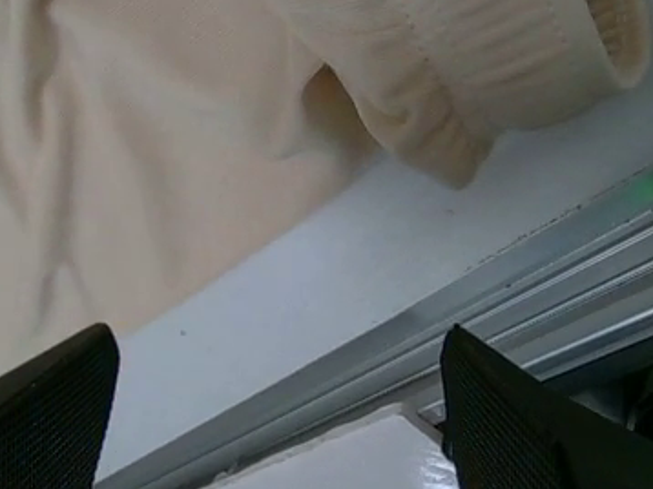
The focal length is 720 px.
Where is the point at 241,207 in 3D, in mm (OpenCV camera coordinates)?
(-27, -12, 226)

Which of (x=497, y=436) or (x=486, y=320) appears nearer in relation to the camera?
(x=497, y=436)

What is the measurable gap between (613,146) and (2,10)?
0.555ft

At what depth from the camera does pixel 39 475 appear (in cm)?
10.4

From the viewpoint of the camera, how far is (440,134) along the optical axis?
0.496ft

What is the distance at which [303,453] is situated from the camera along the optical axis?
305 mm

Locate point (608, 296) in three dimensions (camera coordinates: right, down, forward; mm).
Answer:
(86, 16, 220)

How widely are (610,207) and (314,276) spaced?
9.4cm

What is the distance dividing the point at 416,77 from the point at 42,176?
0.486 ft

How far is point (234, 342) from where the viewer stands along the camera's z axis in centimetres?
27.3

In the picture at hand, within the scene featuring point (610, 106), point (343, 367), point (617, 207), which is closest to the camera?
point (610, 106)

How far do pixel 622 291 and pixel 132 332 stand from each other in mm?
182

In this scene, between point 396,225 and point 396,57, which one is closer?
point 396,57

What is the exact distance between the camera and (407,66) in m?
0.142

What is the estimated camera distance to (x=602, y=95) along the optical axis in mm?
136

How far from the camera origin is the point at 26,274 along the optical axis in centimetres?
27.6

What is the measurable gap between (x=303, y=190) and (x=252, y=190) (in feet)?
0.054

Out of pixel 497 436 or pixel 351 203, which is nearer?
pixel 497 436

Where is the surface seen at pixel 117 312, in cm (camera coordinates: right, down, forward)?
(-8.2, 2.7, 27.8)

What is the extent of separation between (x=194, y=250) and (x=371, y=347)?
71 mm

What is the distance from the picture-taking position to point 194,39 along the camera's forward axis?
0.190m

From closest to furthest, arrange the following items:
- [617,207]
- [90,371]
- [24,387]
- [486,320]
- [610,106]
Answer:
[24,387]
[90,371]
[610,106]
[617,207]
[486,320]

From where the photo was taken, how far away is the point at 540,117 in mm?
140
